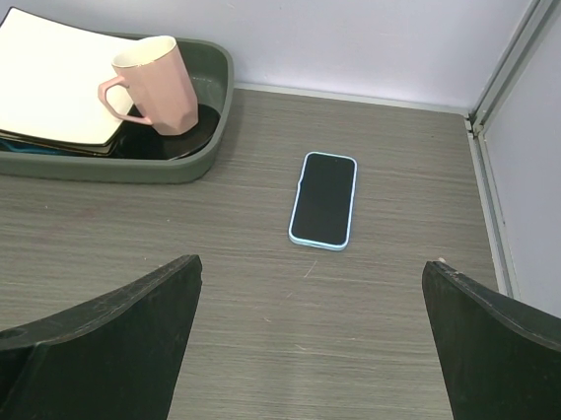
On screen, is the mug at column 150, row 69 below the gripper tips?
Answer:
no
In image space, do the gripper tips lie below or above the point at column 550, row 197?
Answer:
below
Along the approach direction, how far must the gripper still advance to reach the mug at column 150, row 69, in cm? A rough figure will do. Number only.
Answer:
35
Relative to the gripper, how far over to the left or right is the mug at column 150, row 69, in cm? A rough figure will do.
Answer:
left by 20
